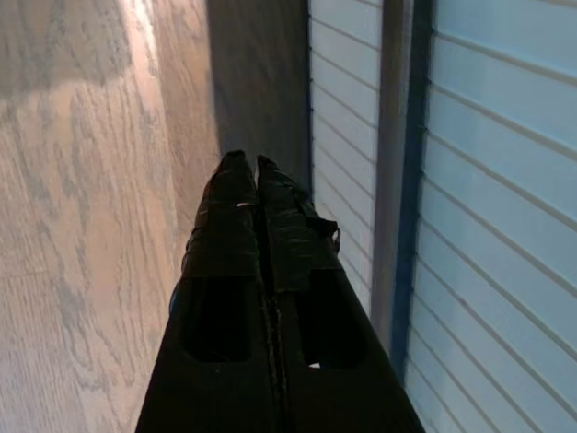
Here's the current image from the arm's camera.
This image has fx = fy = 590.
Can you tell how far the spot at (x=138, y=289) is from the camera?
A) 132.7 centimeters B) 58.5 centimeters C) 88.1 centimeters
B
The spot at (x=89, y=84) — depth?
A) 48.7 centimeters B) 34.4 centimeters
A
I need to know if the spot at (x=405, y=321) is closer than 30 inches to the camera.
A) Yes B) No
A
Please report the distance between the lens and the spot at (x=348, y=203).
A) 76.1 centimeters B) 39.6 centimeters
B
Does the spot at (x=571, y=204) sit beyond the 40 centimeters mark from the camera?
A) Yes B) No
B
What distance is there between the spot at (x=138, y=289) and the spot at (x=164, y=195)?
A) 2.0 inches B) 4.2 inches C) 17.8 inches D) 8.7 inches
B
